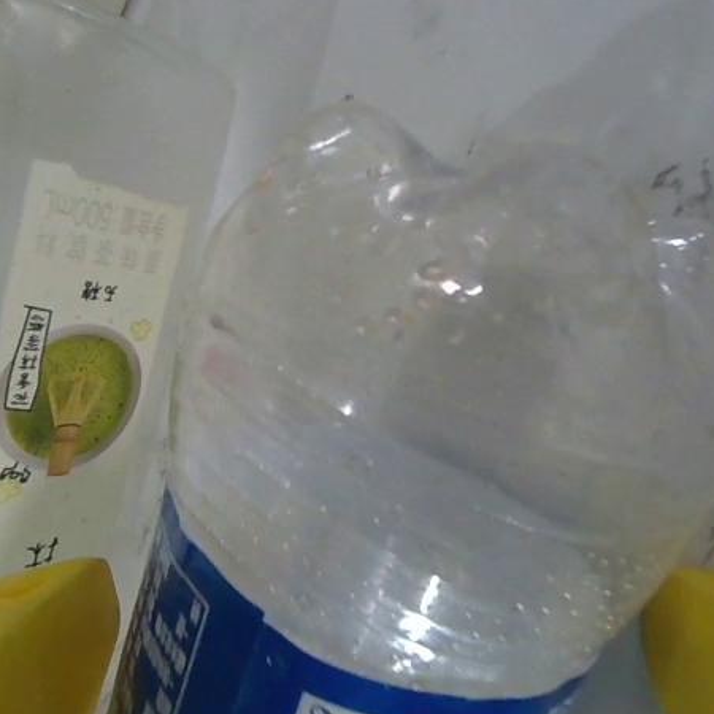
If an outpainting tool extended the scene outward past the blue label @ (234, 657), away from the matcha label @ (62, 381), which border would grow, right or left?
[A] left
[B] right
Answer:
[B]
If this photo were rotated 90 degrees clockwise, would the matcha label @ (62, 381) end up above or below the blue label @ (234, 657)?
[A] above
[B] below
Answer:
[A]
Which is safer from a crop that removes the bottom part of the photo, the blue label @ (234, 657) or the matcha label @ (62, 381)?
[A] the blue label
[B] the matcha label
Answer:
[B]
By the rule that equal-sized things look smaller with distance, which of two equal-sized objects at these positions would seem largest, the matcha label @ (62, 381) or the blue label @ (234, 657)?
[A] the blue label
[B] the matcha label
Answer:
[A]
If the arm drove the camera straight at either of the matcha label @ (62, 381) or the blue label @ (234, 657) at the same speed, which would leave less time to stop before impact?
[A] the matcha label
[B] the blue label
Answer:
[B]
